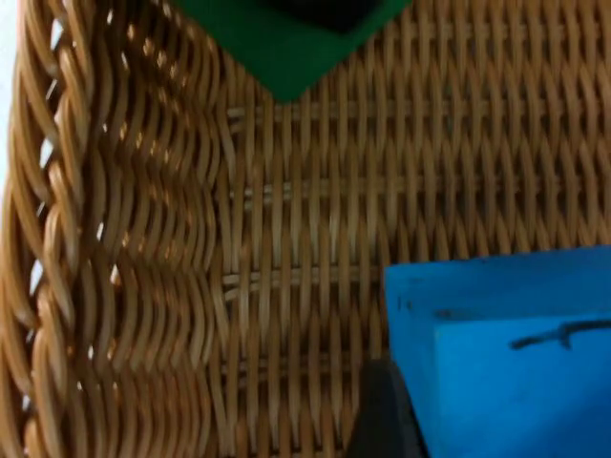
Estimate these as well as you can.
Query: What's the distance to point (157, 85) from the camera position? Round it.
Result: ~14 centimetres
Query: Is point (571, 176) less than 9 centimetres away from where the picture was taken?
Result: No
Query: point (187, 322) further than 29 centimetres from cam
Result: No
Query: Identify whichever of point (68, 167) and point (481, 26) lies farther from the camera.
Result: Point (481, 26)
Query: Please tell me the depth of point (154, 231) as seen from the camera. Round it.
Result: ~13 centimetres
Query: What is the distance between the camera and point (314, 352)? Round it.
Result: ~15 centimetres
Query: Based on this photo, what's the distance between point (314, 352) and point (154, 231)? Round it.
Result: ~5 centimetres
